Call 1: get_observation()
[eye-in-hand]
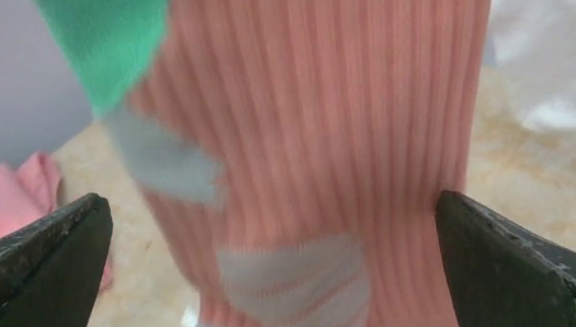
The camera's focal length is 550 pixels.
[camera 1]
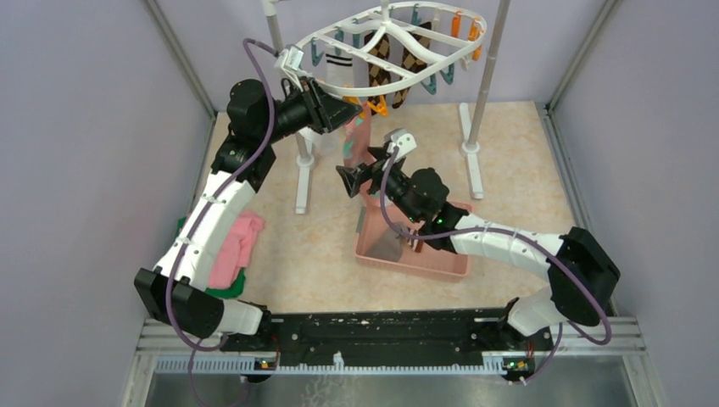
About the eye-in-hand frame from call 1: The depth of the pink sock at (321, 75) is four inches.
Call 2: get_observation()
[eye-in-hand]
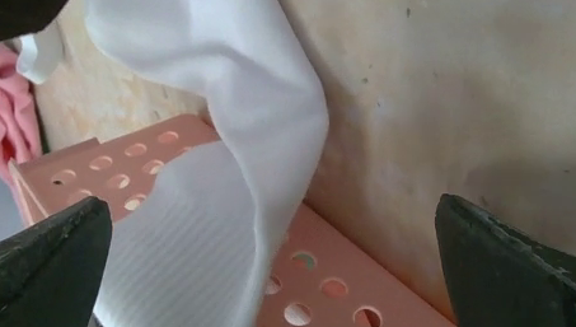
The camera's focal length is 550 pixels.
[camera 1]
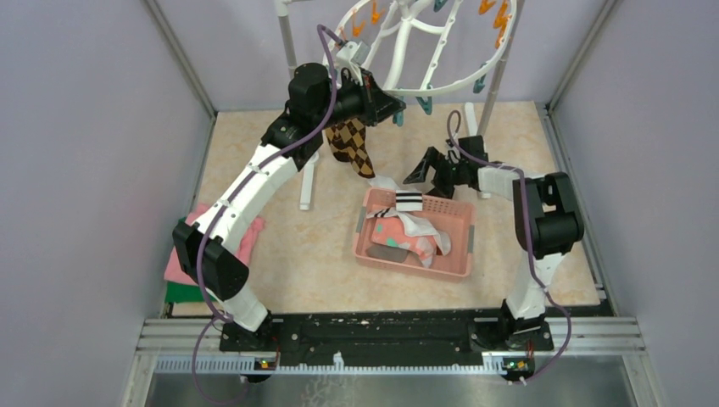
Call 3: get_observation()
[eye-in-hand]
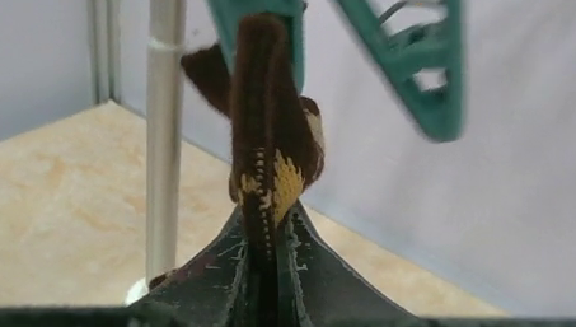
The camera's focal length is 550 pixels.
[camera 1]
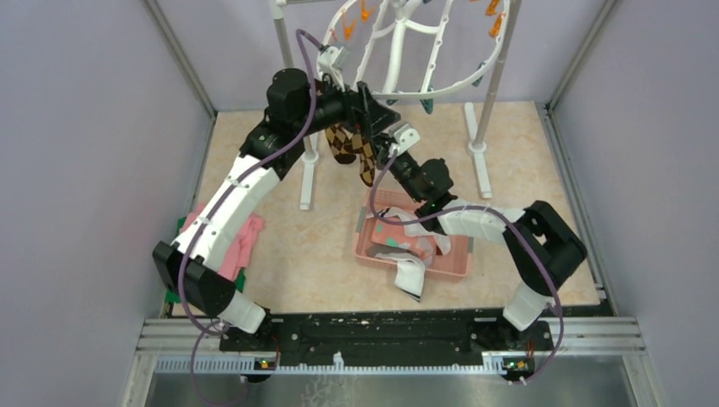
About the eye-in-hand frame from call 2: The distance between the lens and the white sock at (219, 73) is eight inches.
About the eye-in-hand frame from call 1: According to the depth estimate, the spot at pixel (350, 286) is six inches from the camera.
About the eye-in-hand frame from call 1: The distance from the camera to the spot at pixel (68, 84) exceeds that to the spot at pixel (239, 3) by twenty-three inches.
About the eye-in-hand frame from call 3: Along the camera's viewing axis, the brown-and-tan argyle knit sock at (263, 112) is four inches out.
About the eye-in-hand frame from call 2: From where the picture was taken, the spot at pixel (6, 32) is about seven inches away.
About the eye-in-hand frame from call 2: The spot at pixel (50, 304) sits four inches from the camera.
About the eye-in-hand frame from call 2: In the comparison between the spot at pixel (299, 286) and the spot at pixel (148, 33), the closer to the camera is the spot at pixel (299, 286).
